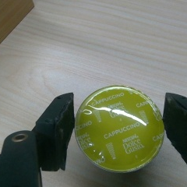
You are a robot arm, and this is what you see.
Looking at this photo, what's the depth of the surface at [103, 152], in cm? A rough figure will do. About 8 centimeters from the camera.
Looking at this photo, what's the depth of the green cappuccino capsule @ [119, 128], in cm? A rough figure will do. About 8 centimeters from the camera.
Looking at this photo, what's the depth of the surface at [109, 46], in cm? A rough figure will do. About 18 centimeters from the camera.
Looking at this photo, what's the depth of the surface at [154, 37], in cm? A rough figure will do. About 18 centimeters from the camera.
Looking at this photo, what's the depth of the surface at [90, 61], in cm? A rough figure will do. About 17 centimeters from the camera.
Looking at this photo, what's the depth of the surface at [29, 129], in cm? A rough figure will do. About 14 centimeters from the camera.
